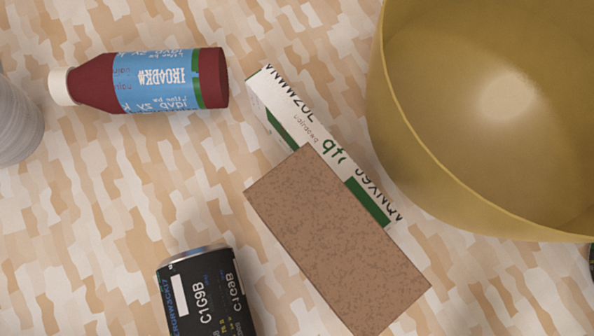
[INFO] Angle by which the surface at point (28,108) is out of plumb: 7 degrees
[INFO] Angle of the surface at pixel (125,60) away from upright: 74 degrees
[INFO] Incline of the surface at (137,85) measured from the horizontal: 34 degrees
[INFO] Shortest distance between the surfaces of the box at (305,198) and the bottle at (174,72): 86 mm
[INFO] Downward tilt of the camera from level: 75 degrees
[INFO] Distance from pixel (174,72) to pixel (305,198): 157 mm
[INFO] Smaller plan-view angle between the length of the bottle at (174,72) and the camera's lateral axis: 4 degrees
